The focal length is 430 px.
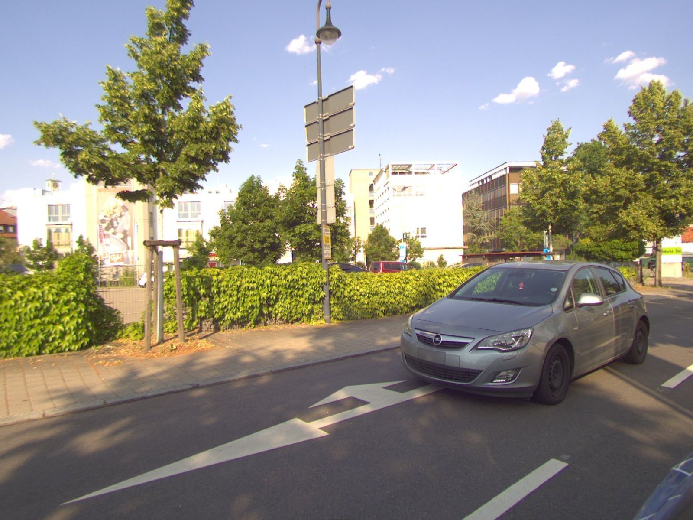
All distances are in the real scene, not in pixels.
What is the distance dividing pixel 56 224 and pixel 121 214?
1018 cm

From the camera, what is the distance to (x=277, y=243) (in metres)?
25.5

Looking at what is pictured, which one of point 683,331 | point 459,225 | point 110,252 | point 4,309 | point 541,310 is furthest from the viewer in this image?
point 459,225

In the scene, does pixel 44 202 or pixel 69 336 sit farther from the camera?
pixel 44 202

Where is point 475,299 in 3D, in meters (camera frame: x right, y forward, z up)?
(1.58, 5.32, -0.46)

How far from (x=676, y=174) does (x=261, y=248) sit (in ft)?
68.3

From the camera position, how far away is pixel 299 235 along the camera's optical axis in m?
18.4

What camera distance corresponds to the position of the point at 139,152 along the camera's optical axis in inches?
261

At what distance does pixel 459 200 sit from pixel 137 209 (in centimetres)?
5117

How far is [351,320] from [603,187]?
57.2 feet

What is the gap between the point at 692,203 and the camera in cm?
1876

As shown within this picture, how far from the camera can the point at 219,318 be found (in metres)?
8.01

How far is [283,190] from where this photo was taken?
61.5 feet

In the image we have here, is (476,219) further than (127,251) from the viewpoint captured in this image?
Yes

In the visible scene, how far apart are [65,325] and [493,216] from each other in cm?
7535

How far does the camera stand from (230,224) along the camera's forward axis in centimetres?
2606

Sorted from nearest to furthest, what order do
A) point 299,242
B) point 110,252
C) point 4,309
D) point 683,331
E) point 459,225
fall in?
point 4,309
point 683,331
point 299,242
point 110,252
point 459,225

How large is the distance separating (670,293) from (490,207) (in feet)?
201

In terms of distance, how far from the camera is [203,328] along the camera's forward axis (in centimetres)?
791

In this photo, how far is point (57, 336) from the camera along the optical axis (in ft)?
20.3

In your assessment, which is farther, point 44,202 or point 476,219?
point 476,219

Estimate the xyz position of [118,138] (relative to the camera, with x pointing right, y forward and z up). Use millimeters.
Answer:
(-3626, 6744, 1849)

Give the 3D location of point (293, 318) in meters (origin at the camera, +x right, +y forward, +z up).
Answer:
(-1.11, 8.90, -1.16)
